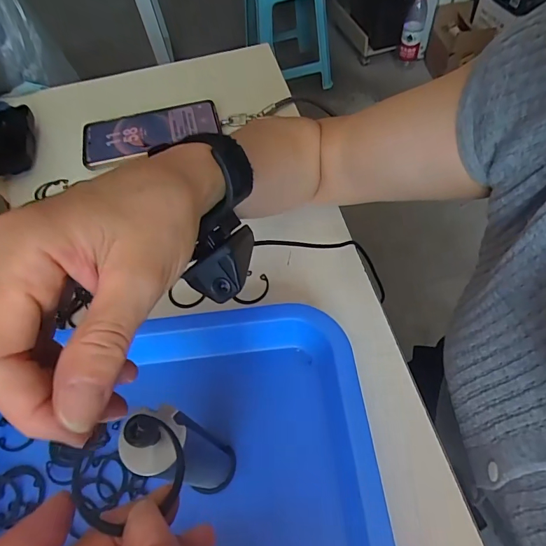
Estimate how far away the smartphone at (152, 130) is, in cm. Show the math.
Edge pixels: (82, 149), (217, 115)
Physical span parallel to the image plane ≈ 16.7 cm
Span in pixels = √((217 - 82)² + (149 - 115)²) = 139 px
Focal length ≈ 400 px
Depth = focal length · physical span / span in pixels = 400 · 16.7 / 139 = 48.1 cm
